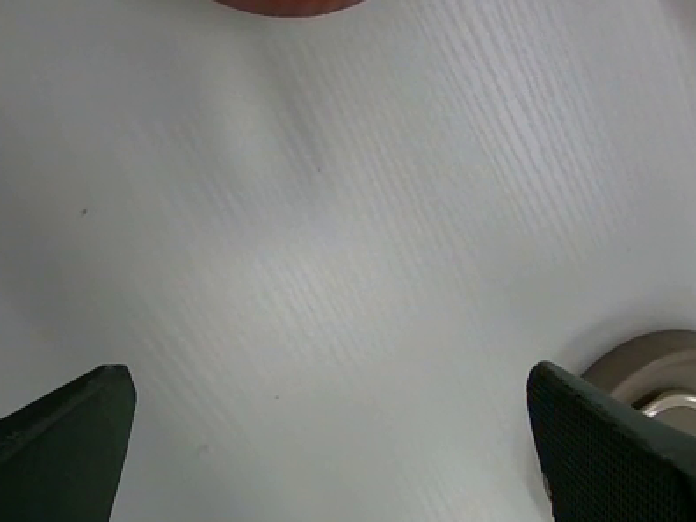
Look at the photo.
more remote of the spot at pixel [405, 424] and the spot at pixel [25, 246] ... spot at pixel [405, 424]
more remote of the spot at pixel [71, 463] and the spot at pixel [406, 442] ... spot at pixel [406, 442]
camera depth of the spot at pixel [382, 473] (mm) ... 302
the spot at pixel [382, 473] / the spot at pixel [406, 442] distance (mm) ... 18
